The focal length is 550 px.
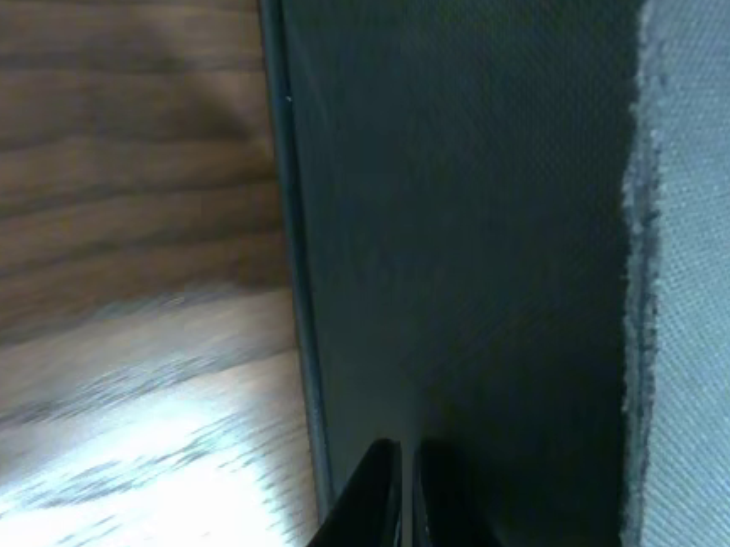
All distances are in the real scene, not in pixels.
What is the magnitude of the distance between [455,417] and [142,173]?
71mm

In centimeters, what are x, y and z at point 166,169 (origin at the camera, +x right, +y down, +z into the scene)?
(-3.7, -2.0, 10.6)

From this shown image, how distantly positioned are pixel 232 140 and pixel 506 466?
0.079m

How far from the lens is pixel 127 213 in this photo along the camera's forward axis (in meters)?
0.104

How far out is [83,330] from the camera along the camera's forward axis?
0.104 meters

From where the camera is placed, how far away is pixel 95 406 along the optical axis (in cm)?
10.7

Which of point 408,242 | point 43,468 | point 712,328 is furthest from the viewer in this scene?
point 43,468

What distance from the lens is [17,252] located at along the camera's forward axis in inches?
3.78

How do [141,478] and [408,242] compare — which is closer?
[408,242]

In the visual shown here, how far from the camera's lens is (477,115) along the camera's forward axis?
6.6cm

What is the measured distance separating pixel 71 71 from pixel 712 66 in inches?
3.74

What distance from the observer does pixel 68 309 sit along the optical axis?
0.102 m

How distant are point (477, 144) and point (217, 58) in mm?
62

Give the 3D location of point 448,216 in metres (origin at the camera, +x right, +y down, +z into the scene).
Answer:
(0.011, -0.008, 0.074)

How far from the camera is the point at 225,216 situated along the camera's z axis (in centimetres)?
11.3

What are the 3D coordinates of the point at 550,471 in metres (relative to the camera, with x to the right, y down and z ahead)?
(0.023, 0.024, 0.066)

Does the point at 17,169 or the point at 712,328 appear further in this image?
the point at 17,169

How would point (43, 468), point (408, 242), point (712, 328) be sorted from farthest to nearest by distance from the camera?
point (43, 468)
point (408, 242)
point (712, 328)

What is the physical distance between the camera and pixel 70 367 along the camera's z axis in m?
0.104

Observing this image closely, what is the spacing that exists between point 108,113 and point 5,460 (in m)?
0.064

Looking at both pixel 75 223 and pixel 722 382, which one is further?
pixel 75 223

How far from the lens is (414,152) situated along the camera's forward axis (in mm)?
78
